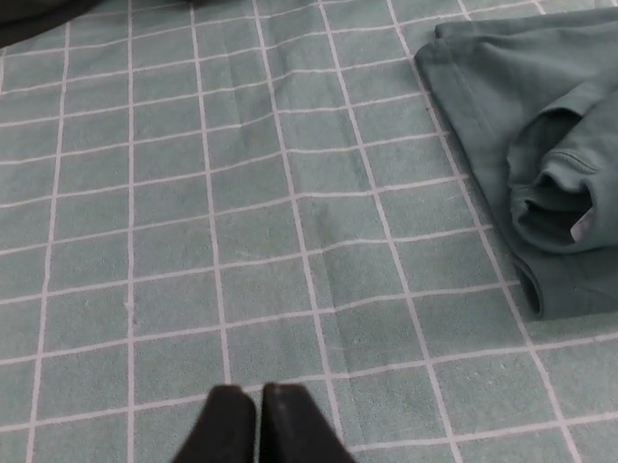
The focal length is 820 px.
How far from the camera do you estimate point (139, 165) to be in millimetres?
507

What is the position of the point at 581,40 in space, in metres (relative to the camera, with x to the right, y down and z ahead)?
(0.174, -0.123, 0.544)

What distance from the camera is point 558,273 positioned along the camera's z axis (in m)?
0.392

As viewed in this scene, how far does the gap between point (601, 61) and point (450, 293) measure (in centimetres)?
21.1

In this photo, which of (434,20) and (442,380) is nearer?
(442,380)

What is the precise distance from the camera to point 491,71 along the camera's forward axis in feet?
1.729

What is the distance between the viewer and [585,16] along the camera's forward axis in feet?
1.846

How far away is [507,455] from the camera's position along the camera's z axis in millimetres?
358

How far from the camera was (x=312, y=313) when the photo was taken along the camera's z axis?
1.370 ft

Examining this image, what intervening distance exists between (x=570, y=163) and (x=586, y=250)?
0.055 metres

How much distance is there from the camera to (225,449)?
93 mm

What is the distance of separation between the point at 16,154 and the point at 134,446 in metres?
0.241

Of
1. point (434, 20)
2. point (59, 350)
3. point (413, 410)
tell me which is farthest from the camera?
point (434, 20)

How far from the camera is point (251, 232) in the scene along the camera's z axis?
1.504ft

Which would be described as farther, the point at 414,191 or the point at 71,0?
the point at 71,0

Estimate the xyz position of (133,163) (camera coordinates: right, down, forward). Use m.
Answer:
(-0.111, -0.043, 0.509)

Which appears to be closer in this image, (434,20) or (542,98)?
(542,98)

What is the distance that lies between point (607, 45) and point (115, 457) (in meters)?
0.394

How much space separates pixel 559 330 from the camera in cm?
40.0

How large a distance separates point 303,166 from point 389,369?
0.489 ft

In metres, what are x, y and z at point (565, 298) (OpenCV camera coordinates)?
(0.117, 0.031, 0.388)

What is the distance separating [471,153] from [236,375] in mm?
193

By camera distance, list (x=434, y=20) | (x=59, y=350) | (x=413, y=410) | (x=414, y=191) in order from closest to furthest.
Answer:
1. (x=413, y=410)
2. (x=59, y=350)
3. (x=414, y=191)
4. (x=434, y=20)
